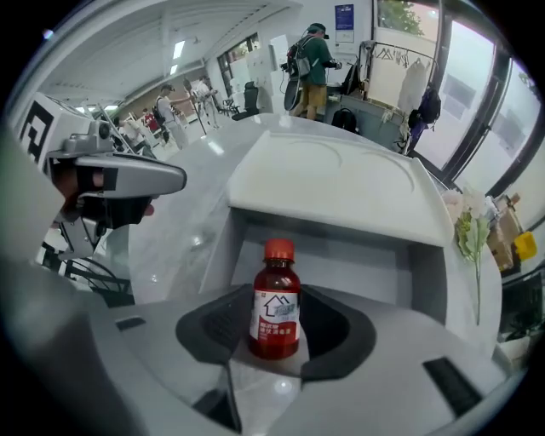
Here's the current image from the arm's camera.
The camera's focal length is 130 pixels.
From the camera's viewpoint, is the surface at column 160, row 261 closer in than the surface at column 245, row 182?
=> No.
distance camera the surface at column 253, row 186
(in inches) Roughly is fine.
=> ~5 inches.
I want to know how far the surface at column 238, row 107 is from the camera. (in inches) Roughly is fine.
=> ~110 inches.
For this image, determine the depth of the surface at column 382, row 150. (in inches) Roughly is fine.
=> ~6 inches.
Kindly provide the distance between the surface at column 238, row 107 and the surface at column 382, row 150. (in inches) Roughly is fine.
=> ~166 inches.
What's the depth to the surface at column 313, row 265? (in inches) Roughly is fine.
=> ~6 inches.
Checking: how far is the surface at column 313, row 265 from the surface at column 253, row 186? (in inches) Roughly is fine.
=> ~4 inches.
